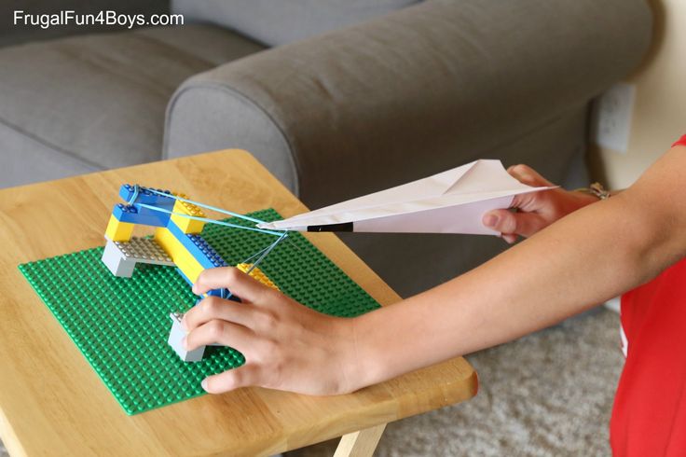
Measured end to end, the paper airplane is approximately 0.25 metres.
Measured along its longest side, the outlet cover is about 0.11 metres.
Along its longest axis, the green lego baseplate measures 0.24 metres.
The true width of the outlet cover is 0.06 metres.
